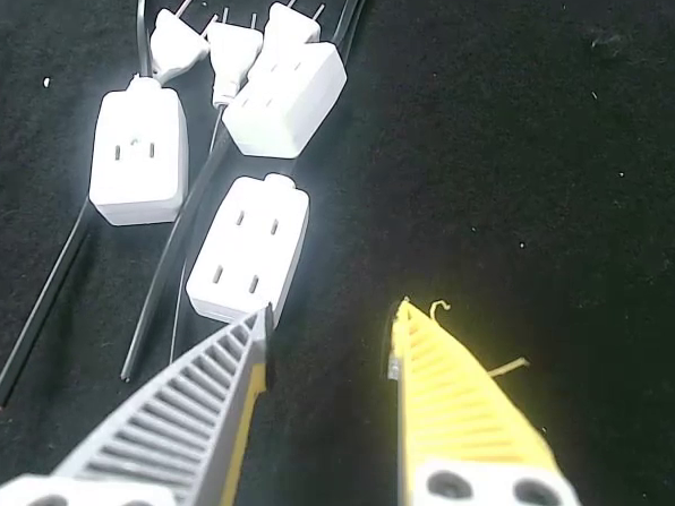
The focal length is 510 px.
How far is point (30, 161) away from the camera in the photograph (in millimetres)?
198

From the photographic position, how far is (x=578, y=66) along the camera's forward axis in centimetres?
24.5

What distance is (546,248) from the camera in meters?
0.199

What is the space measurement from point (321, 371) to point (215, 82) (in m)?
0.127

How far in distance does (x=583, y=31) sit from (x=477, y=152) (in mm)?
99

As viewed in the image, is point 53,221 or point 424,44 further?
point 424,44

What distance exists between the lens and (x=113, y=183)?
0.566 ft

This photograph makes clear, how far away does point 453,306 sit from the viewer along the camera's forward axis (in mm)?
185

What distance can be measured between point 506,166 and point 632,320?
0.244ft

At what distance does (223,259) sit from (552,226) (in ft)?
0.417

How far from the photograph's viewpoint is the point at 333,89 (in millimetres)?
201

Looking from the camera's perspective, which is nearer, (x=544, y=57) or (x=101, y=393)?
(x=101, y=393)

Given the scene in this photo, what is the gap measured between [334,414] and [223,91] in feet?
0.437

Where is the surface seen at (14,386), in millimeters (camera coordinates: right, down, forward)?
(-98, 41, 155)

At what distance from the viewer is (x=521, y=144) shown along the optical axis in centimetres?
22.1

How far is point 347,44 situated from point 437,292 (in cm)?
12.8

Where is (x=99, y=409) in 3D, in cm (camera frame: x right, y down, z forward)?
(-7.5, 4.9, 16.0)

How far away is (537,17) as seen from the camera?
25.9 centimetres

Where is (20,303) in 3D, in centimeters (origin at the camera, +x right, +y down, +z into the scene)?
(-10.8, 1.7, 17.3)

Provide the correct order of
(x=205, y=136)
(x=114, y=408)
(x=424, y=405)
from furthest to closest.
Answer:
(x=205, y=136) → (x=114, y=408) → (x=424, y=405)

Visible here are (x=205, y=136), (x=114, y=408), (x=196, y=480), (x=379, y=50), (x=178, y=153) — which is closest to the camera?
(x=196, y=480)

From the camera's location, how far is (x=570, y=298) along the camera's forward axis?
0.191m

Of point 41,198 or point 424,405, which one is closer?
point 424,405
